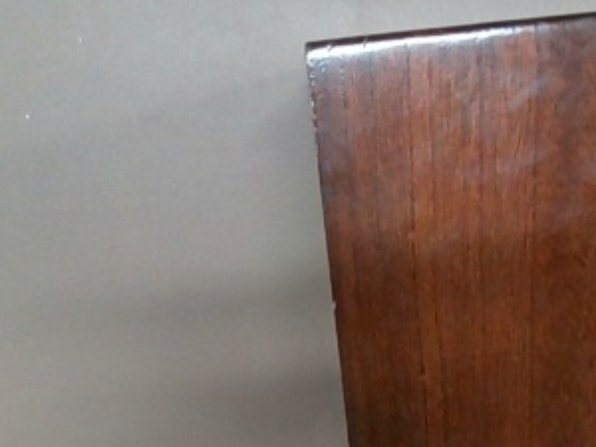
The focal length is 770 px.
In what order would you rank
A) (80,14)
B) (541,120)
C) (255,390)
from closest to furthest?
(541,120) → (80,14) → (255,390)

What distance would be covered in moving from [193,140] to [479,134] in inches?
10.29

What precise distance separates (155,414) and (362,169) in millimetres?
321

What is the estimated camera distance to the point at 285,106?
53.4cm

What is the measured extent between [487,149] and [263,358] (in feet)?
0.95

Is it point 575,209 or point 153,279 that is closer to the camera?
point 575,209

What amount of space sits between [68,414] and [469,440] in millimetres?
340

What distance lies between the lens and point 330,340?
557mm

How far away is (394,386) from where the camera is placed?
344 millimetres

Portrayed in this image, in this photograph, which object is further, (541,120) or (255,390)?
(255,390)

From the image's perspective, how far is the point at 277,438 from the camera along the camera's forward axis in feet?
1.87

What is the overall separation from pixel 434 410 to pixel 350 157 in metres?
0.12

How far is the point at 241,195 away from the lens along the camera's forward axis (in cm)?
54.4

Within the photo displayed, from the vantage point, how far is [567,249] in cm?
33.2

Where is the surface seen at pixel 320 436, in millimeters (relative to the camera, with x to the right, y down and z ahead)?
(17, 160, 568)

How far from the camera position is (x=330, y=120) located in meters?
0.33

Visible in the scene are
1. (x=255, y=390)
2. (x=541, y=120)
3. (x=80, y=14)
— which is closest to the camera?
(x=541, y=120)

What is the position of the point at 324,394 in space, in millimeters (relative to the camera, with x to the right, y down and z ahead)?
(20, 127, 563)

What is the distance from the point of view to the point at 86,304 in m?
0.56

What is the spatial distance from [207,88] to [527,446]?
1.044 feet

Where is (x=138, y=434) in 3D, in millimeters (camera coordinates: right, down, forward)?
(-120, 158, 573)

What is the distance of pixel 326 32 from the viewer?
1.726 ft
